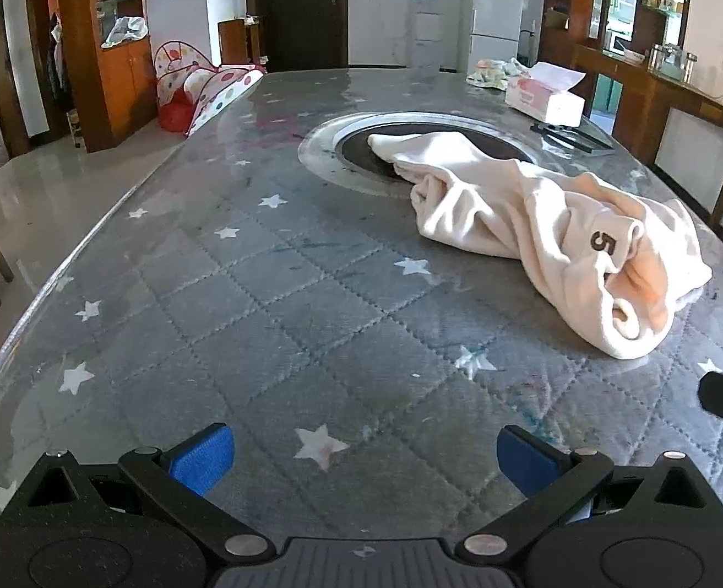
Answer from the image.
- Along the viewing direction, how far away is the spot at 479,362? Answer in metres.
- Around 0.213 metres.
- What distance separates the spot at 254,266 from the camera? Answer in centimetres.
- Roughly 27.9 centimetres from the viewpoint.
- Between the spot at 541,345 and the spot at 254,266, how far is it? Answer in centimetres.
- Close to 19.5 centimetres.
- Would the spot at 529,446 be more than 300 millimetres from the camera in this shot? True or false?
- False.
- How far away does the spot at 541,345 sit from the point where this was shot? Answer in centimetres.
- Somewhere near 22.2 centimetres.
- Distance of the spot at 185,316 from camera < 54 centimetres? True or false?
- True.
